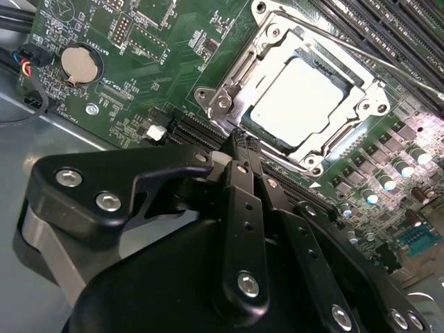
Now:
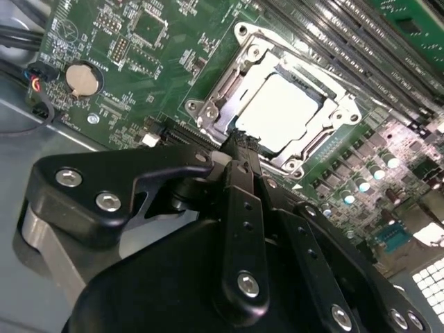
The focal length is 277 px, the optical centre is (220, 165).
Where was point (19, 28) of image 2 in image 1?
[9, 7]
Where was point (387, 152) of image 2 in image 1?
[416, 147]
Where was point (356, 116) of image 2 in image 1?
[384, 107]
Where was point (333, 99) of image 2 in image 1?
[360, 87]
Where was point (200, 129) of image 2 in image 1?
[210, 121]
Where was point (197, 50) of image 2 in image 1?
[208, 31]
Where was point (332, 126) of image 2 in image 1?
[358, 118]
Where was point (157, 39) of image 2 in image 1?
[164, 18]
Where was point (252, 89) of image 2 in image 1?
[270, 76]
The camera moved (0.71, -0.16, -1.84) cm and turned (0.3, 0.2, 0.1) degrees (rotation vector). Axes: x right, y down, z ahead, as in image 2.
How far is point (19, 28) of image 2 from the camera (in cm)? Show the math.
In image 1: (9, 7)
Lens distortion: small
Without the rotation = (9, 7) rotated by (-0.3, -0.2, -0.1) degrees = (8, 9)
Shift in y = 9 − 28 = -19 px
Pixels from centre = 9 − 165 = -156 px
Depth = (focal length × move down − pixels from centre × move ahead) ÷ shift = (277 × (-0.16) − (-156) × (-1.84)) ÷ (-19) = (-44.32 − 287.04) ÷ (-19) = -331.36 ÷ (-19) = 17.4 cm
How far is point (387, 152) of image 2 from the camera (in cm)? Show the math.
In image 1: (416, 147)
Lens distortion: small
Without the rotation = (416, 147) rotated by (-0.3, -0.2, -0.1) degrees = (414, 148)
Shift in x = 414 − 387 = 27 px
Pixels from centre = 414 − 220 = 194 px
Depth = (focal length × move right − pixels from centre × move ahead) ÷ shift = (277 × 0.71 − 194 × (-1.84)) ÷ 27 = (196.67 − (-356.96)) ÷ 27 = 553.63 ÷ 27 = 20.5 cm
